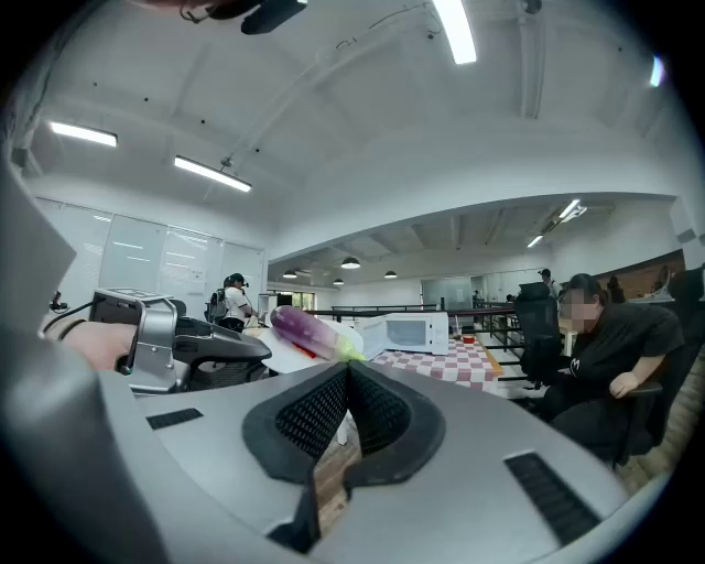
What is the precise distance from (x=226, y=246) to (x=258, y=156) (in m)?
1.860

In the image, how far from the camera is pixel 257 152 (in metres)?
2.292

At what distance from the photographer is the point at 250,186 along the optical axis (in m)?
2.133

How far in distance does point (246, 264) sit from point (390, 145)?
3.618 metres

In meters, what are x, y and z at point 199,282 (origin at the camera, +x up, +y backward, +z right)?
(-0.088, -2.455, -2.824)

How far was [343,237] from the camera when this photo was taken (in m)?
2.608

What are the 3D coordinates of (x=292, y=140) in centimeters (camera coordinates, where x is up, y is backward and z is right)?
(229.9, -222.0, -99.0)

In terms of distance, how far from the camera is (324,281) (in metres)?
6.405

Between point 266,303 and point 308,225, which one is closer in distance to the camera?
point 266,303

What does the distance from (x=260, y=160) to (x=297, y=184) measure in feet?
3.144

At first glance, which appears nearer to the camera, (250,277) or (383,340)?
(383,340)

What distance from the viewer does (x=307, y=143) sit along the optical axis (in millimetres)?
2349

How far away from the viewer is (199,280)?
2.458 meters

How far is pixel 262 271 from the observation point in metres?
3.560

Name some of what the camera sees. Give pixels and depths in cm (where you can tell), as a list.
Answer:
- white microwave (413, 328): 105.2 cm
- red-checked table (485, 357): 74.2 cm
- eggplant (308, 331)

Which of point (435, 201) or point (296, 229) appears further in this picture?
point (296, 229)

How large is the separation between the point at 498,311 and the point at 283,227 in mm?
4063

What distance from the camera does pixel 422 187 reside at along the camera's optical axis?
76.69 inches
